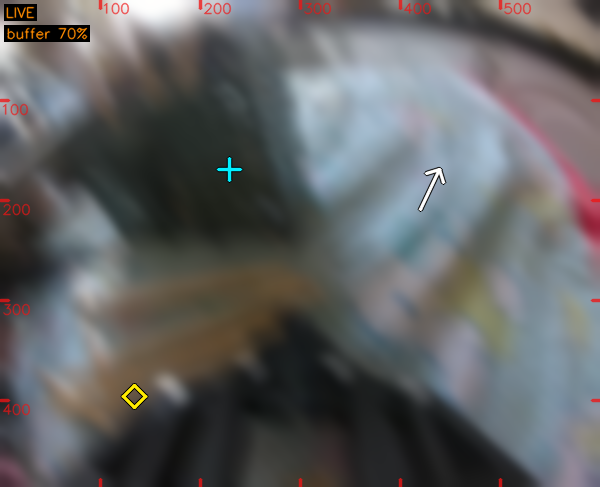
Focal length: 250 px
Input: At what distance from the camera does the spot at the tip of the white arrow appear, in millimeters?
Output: 183 millimeters
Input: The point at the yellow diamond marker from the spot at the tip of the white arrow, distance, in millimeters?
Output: 272 millimeters
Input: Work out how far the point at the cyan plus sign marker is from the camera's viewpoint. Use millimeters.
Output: 128 millimeters
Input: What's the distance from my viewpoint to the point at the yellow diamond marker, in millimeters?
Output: 102 millimeters
